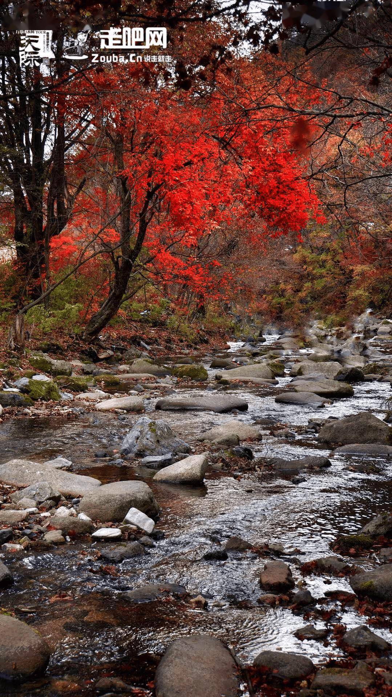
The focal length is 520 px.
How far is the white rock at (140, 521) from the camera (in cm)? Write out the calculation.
Opposite edges: (125, 515), (154, 529)
Physical span ≈ 28.0 cm
Span in pixels = √((154 - 125)² + (529 - 515)²) = 32 px
Depth = focal length · physical span / span in pixels = 520 · 28.0 / 32 = 455.0 cm
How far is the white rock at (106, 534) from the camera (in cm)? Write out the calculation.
Opposite edges: (91, 534), (122, 534)
Physical span ≈ 25.5 cm
Span in pixels = 122 - 91 = 31 px
Depth = focal length · physical span / span in pixels = 520 · 25.5 / 31 = 427.7 cm
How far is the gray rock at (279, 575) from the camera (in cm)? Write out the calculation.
Opposite edges: (259, 580), (294, 580)
Physical span ≈ 24.9 cm
Span in pixels = 294 - 259 = 35 px
Depth = focal length · physical span / span in pixels = 520 · 24.9 / 35 = 369.9 cm
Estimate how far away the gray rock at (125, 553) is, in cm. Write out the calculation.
Opposite edges: (102, 558), (143, 546)
Physical span ≈ 33.8 cm
Span in pixels = √((143 - 102)² + (558 - 546)²) = 43 px
Depth = focal length · physical span / span in pixels = 520 · 33.8 / 43 = 408.7 cm
